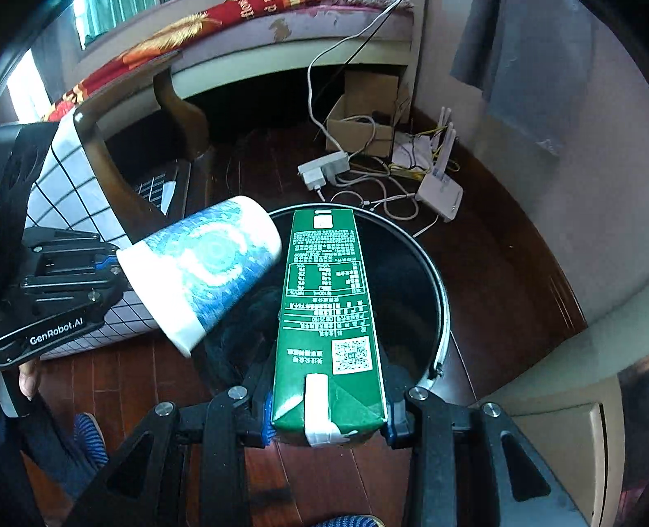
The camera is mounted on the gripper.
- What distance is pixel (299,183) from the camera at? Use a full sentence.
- From the lens, pixel (299,183) is about 671 millimeters away.
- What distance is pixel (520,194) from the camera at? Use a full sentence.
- From the lens, pixel (520,194) is about 488 millimeters away.
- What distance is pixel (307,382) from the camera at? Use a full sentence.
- From the lens, pixel (307,382) is about 77 millimeters away.
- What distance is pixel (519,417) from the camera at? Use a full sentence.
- From the lens, pixel (519,417) is about 193 millimeters away.
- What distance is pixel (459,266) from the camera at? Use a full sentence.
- From the lens, pixel (459,266) is about 506 millimeters away.
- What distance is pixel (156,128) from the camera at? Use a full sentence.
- From the lens, pixel (156,128) is about 577 millimeters away.
